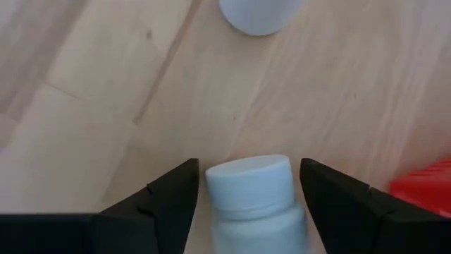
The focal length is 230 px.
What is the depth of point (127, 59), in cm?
10.9
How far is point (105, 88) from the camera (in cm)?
10.7
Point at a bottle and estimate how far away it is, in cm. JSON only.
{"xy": [258, 219], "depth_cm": 8.7}
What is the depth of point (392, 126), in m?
0.13
